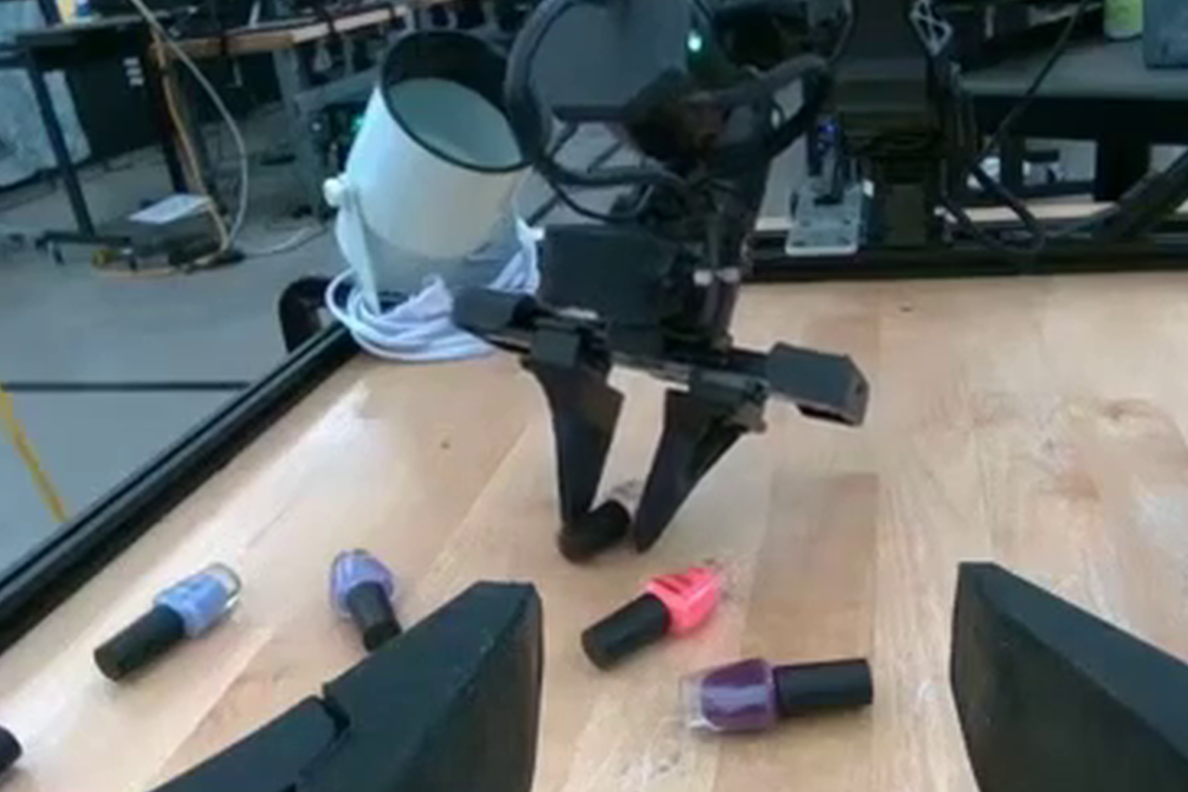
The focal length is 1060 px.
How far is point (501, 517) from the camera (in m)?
0.496
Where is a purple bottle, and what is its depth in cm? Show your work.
Position in the image: (754, 693)
Opposite edges: (683, 696), (871, 696)
Apparent span = 871 − 683 = 188 px
True span ≈ 6.2 cm
Distance from the camera = focal length × true span ÷ apparent span = 1060 × 6.2 ÷ 188 = 35.0 cm
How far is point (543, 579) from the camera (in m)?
0.445
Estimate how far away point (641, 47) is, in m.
0.376
